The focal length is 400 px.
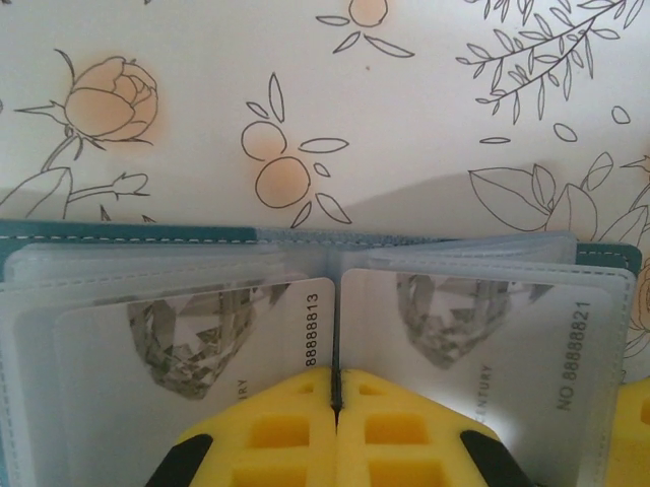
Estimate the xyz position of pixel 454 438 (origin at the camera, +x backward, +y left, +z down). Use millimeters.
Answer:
(-61, -19, 30)

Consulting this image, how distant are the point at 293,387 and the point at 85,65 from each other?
78mm

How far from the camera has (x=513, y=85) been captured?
0.094 meters

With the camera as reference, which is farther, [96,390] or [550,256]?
[550,256]

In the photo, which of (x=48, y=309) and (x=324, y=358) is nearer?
(x=48, y=309)

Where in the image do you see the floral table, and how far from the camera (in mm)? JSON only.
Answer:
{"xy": [457, 82], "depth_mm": 92}

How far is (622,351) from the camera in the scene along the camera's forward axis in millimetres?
78

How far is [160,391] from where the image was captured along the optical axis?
7.8 centimetres

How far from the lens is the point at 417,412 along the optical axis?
0.069m

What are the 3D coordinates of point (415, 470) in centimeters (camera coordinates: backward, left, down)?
(-5.8, -1.3, 3.3)

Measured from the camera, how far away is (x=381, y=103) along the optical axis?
3.55 inches

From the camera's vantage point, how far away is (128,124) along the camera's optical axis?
3.29 inches

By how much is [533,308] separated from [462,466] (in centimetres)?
3.9

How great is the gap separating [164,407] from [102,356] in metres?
0.016

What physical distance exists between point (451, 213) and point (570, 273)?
0.030 m

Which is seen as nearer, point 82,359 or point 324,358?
point 82,359

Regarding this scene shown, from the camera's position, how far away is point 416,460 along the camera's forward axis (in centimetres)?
5.7

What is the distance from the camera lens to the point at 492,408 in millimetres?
88

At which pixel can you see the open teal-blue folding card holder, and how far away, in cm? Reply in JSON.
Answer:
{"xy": [123, 231], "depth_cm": 8.8}
